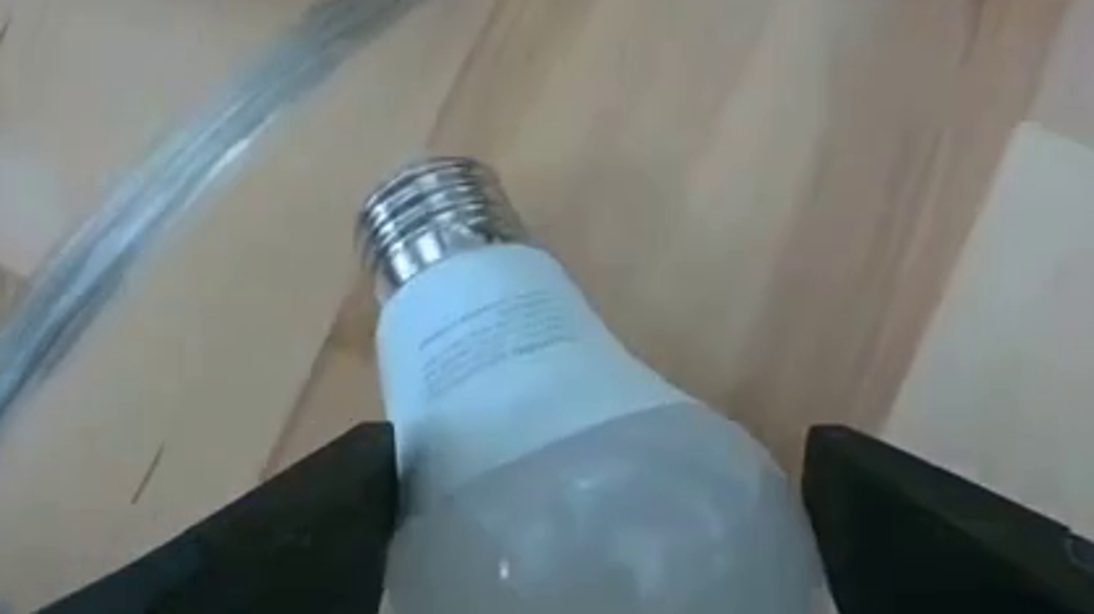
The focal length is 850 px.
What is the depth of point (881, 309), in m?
0.13
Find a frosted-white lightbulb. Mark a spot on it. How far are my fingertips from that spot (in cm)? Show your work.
Where the fingertips would meet: at (605, 462), depth ≈ 11.0 cm
Frosted-white lightbulb: at (583, 529), depth ≈ 8.9 cm
Forward = object depth - fingertip depth = 8.9 - 11.0 = -2.1 cm
Right of the fingertips ≈ -0.4 cm
Down from the fingertips ≈ 0.3 cm
Straight-line distance = √(forward² + right² + down²) = √((-2.1)² + (-0.4)² + 0.3²) = 2.2 cm
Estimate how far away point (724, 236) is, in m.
0.13
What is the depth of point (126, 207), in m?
0.14
